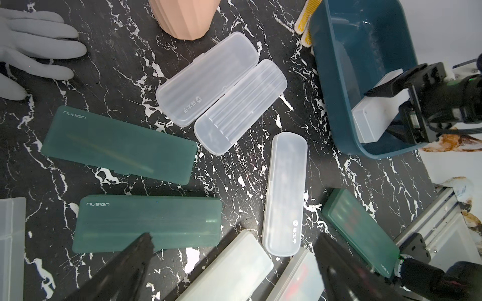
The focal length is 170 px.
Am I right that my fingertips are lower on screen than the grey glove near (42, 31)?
yes
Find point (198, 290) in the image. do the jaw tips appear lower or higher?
higher
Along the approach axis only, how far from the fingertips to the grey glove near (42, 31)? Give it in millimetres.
223 mm
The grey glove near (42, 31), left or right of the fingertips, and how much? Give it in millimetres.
277 mm left
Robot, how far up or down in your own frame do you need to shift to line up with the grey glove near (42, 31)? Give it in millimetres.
118 mm up
